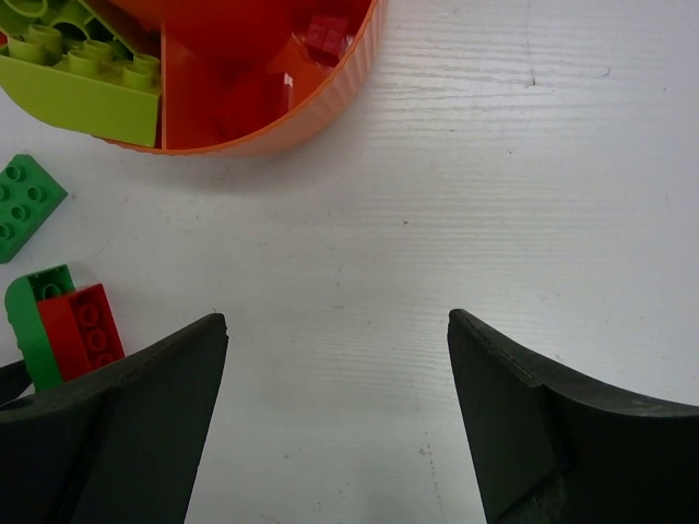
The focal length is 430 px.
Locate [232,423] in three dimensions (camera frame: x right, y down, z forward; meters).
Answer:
(-0.078, 0.103, 0.281)

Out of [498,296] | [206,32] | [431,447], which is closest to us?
[206,32]

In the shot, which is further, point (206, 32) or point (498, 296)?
point (498, 296)

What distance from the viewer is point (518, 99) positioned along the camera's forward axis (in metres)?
0.23

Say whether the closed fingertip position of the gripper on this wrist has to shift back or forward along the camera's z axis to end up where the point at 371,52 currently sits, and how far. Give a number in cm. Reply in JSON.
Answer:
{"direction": "forward", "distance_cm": 2.5}

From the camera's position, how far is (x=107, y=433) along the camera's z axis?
78 millimetres

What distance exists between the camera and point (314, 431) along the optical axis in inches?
10.94

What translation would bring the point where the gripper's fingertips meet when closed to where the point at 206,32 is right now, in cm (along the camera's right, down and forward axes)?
(-4.6, -10.2, 0.3)

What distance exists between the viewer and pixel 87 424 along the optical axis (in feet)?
0.24

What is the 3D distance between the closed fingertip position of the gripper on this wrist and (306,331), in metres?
0.12

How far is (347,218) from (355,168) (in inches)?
1.12

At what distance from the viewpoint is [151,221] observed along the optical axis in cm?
25.5

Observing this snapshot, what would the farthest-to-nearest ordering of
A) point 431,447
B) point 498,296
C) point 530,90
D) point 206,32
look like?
point 431,447, point 498,296, point 530,90, point 206,32

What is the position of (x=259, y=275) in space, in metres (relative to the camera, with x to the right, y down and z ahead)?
(-0.055, 0.006, 0.258)

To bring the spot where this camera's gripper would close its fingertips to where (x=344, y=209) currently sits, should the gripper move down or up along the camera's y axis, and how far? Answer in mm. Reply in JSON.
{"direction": "up", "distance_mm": 51}

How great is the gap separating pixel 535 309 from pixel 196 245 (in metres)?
0.20

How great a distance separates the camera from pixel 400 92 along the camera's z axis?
0.23 m

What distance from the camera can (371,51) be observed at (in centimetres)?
17.2

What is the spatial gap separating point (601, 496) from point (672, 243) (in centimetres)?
23.0

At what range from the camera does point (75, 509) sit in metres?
0.07

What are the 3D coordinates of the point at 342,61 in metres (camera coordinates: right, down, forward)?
(-0.003, -0.066, 0.140)

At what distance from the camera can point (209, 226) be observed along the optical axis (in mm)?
254

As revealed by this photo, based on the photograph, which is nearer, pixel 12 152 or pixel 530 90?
pixel 530 90

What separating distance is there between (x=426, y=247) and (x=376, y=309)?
0.05m

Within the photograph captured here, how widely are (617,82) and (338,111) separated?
0.15 metres

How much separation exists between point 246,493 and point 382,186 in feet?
0.74
